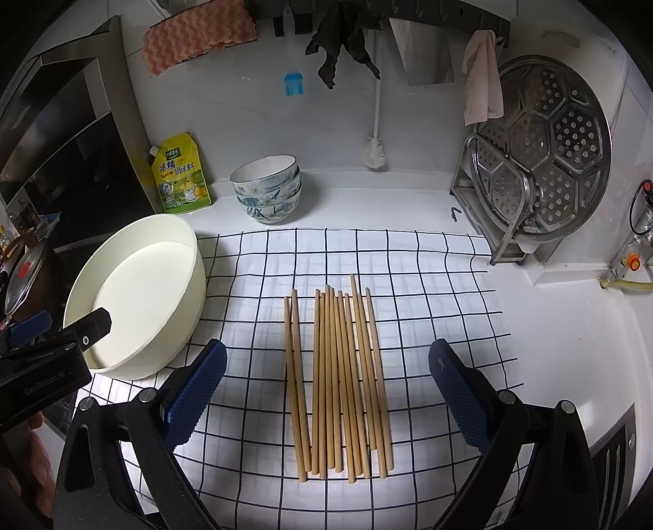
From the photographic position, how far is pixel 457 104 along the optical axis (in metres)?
0.350

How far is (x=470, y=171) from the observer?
0.418 metres

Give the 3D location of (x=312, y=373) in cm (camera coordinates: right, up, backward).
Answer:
(-1.8, -11.3, -28.2)

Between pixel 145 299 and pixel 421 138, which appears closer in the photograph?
pixel 145 299

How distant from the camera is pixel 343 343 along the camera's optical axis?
300 mm

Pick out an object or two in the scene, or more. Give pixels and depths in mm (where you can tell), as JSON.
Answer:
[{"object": "steamer rack", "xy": [543, 163]}, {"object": "cream basin", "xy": [135, 294], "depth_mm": 328}, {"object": "checked cloth", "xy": [429, 285], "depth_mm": 350}, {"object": "chopsticks", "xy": [337, 379], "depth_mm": 273}]

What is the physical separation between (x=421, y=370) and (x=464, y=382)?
22.7cm

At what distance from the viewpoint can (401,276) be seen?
36.3 cm

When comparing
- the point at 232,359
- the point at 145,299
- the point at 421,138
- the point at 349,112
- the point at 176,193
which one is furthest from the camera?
the point at 176,193

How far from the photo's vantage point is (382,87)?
0.343 meters

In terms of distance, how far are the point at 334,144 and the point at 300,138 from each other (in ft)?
0.220

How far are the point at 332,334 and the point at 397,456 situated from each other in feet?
0.558

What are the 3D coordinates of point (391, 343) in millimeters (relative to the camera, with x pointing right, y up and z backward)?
(79, -82, -301)

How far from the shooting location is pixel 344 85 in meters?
0.346

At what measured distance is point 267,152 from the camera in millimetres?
449

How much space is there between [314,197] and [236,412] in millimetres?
411

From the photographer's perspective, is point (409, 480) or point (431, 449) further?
point (431, 449)

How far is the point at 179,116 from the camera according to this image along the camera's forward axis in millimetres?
360
